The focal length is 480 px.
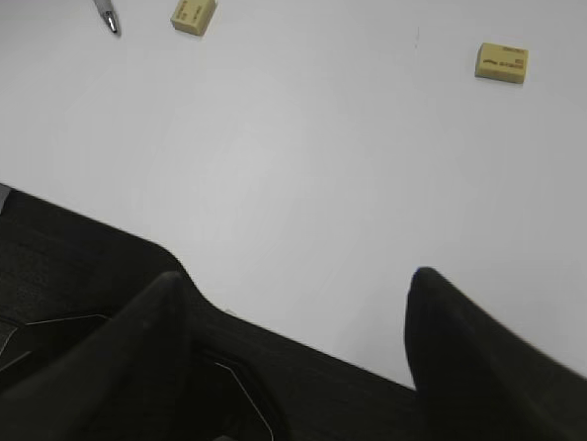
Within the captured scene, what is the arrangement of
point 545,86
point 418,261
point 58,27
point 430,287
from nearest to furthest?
point 430,287 → point 418,261 → point 545,86 → point 58,27

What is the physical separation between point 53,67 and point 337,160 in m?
0.220

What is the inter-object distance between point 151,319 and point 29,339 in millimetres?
837

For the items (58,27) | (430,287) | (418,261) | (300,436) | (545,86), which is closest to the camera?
(430,287)

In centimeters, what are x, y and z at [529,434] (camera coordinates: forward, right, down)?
(6.4, 3.1, 2.8)

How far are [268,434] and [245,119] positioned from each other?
650 mm

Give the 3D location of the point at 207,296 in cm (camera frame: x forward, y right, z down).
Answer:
(31.3, -5.5, 4.8)

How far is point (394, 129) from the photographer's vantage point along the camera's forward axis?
33.4 cm

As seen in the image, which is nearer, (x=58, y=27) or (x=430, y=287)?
(x=430, y=287)

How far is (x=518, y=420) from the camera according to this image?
0.067m

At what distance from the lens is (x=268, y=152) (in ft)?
1.097

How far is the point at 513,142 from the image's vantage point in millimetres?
328

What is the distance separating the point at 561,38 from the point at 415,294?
0.324m

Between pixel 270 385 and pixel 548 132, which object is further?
pixel 270 385

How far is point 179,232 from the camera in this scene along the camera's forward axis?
324mm

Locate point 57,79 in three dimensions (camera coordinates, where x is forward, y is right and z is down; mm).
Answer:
(356, -171, -103)

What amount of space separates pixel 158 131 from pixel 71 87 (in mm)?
74

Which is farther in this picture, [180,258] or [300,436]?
[300,436]

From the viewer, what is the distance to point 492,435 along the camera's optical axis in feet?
0.247

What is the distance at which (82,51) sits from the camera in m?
0.361

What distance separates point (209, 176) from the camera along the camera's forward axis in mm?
332

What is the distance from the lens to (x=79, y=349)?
85 mm
